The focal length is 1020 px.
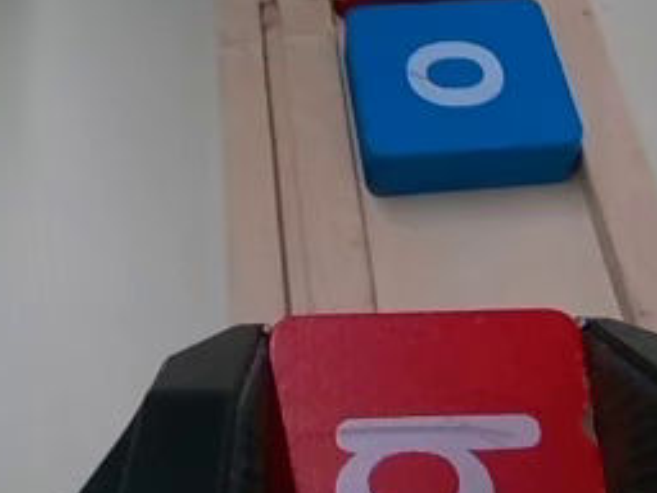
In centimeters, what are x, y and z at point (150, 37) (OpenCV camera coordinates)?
(-2.9, -3.4, 16.7)

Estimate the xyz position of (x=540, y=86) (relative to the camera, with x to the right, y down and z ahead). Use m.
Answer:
(0.029, -0.022, 0.138)

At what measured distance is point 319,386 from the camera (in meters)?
0.096

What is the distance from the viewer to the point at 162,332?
0.442 ft

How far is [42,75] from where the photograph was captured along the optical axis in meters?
0.163

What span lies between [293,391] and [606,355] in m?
0.029

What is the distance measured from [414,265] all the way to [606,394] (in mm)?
41

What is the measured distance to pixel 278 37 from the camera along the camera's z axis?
0.154 metres

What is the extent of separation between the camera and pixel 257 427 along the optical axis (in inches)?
3.50

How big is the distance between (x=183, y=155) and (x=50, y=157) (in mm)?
20

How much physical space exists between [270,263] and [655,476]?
62 millimetres

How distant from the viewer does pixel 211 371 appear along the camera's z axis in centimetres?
9.0

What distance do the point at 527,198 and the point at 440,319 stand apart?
0.041 meters

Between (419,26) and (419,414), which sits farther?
(419,26)

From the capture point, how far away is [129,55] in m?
0.165

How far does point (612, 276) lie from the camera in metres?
0.130

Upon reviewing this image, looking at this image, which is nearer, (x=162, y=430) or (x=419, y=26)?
(x=162, y=430)

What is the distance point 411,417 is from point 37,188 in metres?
0.079

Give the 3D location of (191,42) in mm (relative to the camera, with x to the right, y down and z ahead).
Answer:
(-22, -33, 166)

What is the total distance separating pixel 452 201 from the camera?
0.447 ft

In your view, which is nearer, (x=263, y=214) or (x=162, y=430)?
(x=162, y=430)
